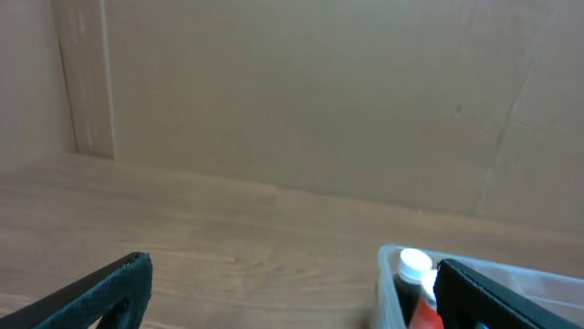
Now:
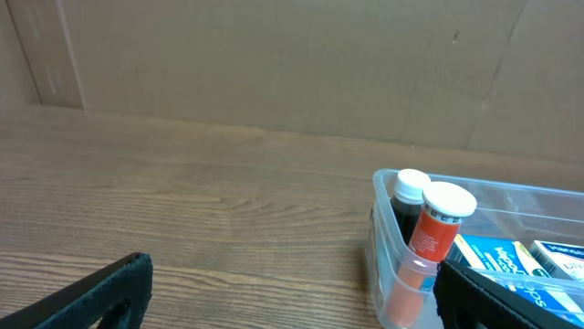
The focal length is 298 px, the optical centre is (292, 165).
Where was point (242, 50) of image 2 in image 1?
[262, 116]
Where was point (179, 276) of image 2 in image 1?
out of view
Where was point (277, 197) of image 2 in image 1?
[288, 260]
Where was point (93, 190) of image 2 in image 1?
[119, 244]
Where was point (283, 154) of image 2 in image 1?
[295, 214]
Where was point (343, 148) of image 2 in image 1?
[352, 210]
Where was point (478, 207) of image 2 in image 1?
hidden
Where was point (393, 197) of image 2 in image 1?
[396, 275]
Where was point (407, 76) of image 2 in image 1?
[414, 145]
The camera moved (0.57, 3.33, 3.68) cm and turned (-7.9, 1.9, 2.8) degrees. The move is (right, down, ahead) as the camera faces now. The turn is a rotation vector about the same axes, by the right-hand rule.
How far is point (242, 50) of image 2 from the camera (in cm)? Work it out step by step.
In image 1: (262, 116)
Lens distortion: small
With the camera's turn undone = (262, 116) rotated by (7.9, -1.9, -2.8) degrees = (247, 74)
Shift in y = 74 - 50 = 24 px
Pixels from centre = 74 - 165 = -91 px
Depth = (focal length * move down - pixels from centre * move ahead) / shift = (298 * 3.33 - (-91) * 3.68) / 24 = (992.34 - (-334.88)) / 24 = 1327.22 / 24 = 55.3 cm
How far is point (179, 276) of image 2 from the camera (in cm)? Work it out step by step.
In image 1: out of view, so can't triangulate
Depth by eye ~ 28.7 cm
